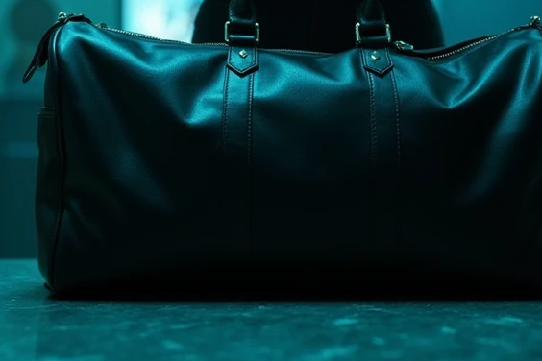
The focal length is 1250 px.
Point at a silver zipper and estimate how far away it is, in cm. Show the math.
Location: (395, 44)
Opposite edges: (57, 16), (537, 25)
Size in the image = √((537 − 57)² + (25 − 16)²) = 480 px
True size ≈ 49.6 cm
Depth = focal length × true size / size in the image = 1250 × 49.6 / 480 = 129.2 cm
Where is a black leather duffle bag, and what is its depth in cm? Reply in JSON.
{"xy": [299, 157], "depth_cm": 123.8}
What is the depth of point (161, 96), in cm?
124.7
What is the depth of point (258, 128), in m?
1.24
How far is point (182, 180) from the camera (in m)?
1.24
